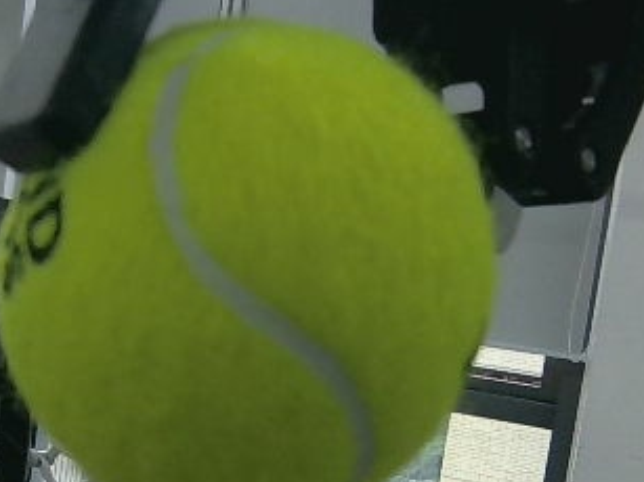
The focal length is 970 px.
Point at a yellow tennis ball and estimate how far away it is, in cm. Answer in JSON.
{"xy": [244, 292], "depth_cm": 11.0}
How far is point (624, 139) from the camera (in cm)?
19.0
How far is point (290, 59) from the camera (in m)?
0.12
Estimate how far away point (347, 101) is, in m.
0.11
